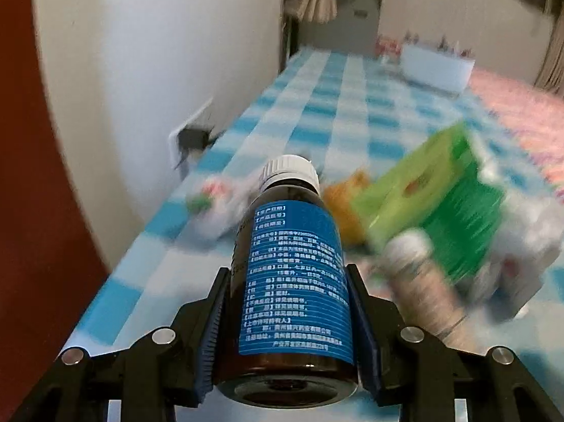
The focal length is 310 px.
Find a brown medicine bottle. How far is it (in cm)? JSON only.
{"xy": [284, 352], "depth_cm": 7.2}
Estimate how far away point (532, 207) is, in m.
0.195
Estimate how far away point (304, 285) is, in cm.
8.8
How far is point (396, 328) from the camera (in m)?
0.078
